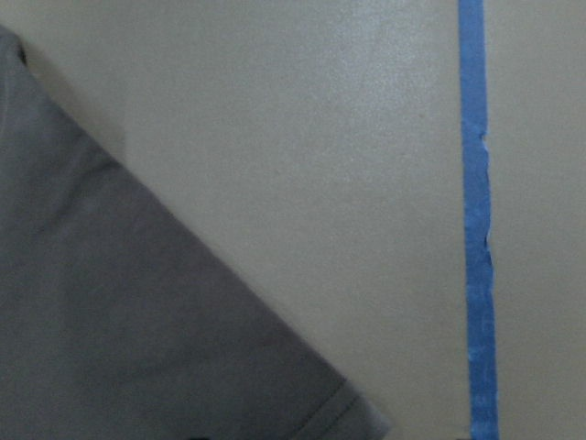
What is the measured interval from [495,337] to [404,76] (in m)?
0.104

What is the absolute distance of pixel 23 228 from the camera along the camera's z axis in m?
0.163

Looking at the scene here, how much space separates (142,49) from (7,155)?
0.221ft

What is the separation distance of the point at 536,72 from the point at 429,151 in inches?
2.06

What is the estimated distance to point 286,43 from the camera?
0.551 ft

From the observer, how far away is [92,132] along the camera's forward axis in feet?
0.545

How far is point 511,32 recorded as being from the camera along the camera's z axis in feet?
0.544

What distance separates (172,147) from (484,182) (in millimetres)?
120

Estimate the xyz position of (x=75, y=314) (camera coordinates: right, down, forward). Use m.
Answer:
(-0.082, 0.036, 0.158)

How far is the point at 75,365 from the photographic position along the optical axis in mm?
156

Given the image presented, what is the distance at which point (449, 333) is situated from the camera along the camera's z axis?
6.05 inches

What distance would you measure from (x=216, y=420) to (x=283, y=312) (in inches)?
1.78

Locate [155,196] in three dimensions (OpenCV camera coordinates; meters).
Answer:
(-0.053, -0.008, 0.162)

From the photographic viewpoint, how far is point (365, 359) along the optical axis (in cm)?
15.3

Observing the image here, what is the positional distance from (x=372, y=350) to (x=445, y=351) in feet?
0.086

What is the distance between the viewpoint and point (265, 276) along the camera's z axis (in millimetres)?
158

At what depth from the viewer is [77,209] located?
0.163 meters

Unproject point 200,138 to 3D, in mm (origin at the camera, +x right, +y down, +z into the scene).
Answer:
(-36, -31, 165)
